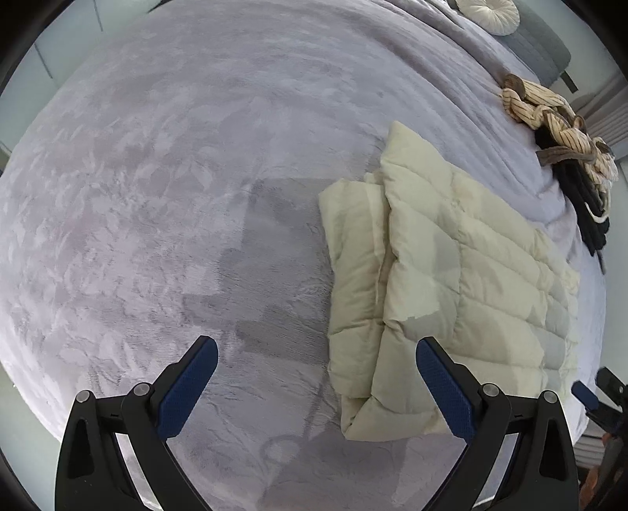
> Which one is less deep in the scene, the point at (465, 293) or the point at (403, 353)?
The point at (403, 353) is closer.
> Distance of the point at (239, 121) from camera < 10 cm? (yes/no)
No
> Find the distance between the point at (398, 295) and the camera.
Roughly 14.9 cm from the viewpoint.
> Compute the depth of the point at (342, 184) in camera coordinates.
I'd say 19.8 cm.
> Is the separation between the point at (132, 223) and the camera under 40 cm? (yes/no)
Yes
> what is distance between the point at (398, 295) and the point at (132, 223)
It comes to 23.3 cm.
